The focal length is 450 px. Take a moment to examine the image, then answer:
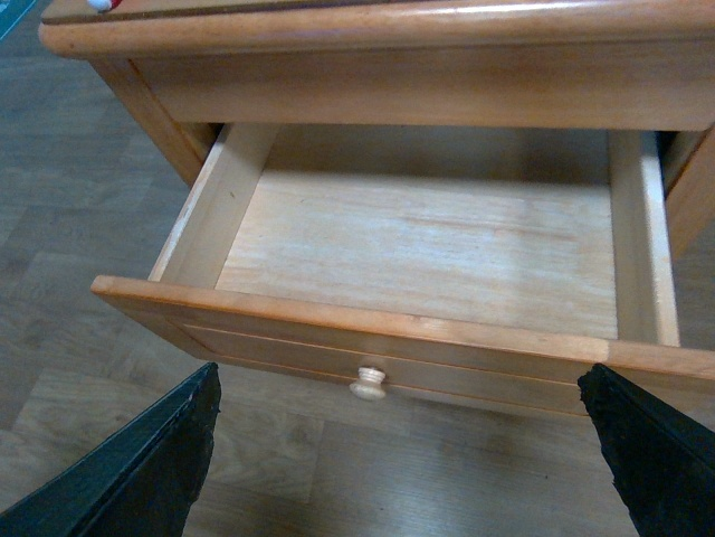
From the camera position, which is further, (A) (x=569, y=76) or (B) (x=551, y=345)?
(A) (x=569, y=76)

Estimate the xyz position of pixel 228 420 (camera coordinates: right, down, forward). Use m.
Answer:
(-0.187, 0.211, 0.640)

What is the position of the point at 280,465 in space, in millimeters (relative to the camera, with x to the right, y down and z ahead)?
(-104, 258, 596)

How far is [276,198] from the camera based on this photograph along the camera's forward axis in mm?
438

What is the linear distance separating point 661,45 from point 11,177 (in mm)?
1264

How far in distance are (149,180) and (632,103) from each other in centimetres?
90.5

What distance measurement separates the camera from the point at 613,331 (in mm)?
320

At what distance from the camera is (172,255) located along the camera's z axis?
34.1 centimetres

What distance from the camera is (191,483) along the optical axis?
86 millimetres

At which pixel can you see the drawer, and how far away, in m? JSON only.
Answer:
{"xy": [425, 257], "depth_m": 0.378}

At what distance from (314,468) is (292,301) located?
406 millimetres

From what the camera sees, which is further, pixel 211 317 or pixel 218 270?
pixel 218 270

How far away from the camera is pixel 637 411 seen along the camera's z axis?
0.082 m

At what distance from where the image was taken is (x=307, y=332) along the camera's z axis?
10.59 inches

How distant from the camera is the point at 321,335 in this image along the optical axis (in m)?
0.268

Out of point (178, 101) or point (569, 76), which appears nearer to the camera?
point (569, 76)

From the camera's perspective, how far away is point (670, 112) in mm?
250

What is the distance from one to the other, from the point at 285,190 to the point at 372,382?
226 mm
